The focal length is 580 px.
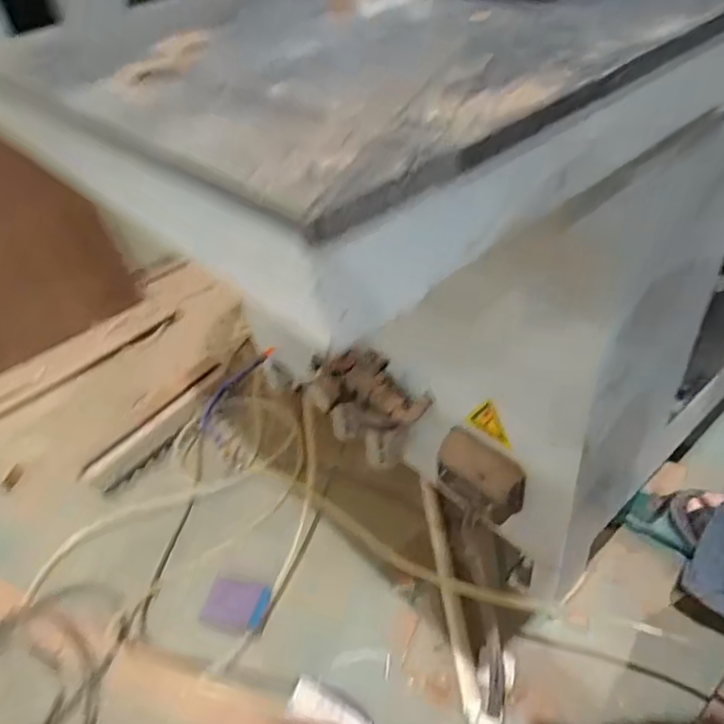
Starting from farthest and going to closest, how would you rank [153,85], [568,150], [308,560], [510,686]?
[308,560]
[510,686]
[153,85]
[568,150]

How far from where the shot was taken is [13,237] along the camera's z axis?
126.5 centimetres

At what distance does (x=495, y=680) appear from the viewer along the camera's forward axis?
71.2cm

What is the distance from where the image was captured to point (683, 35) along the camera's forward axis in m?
0.26

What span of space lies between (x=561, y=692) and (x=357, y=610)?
0.29m

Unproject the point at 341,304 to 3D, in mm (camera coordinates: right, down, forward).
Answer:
(-7, -20, 202)

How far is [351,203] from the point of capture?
0.18 m

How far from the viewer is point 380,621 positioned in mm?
841

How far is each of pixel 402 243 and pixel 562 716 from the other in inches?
30.12

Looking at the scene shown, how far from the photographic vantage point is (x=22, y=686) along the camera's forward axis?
820 millimetres

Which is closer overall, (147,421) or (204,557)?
(204,557)

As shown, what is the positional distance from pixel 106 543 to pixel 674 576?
0.89 meters

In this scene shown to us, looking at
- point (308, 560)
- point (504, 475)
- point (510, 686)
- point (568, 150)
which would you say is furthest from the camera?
point (308, 560)

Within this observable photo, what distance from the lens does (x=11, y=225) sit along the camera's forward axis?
48.87 inches

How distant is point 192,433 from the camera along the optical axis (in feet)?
3.65

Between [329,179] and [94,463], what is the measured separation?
1072 mm

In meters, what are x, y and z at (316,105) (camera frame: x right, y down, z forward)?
(-0.019, -0.110, 0.247)

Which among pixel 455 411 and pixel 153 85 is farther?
pixel 455 411

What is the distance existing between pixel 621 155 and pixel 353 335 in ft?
0.60

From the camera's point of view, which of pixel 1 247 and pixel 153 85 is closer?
pixel 153 85

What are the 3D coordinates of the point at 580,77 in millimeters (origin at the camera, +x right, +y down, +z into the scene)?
(87, -113, 229)

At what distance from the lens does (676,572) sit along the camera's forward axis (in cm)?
85.0

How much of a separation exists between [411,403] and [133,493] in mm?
605
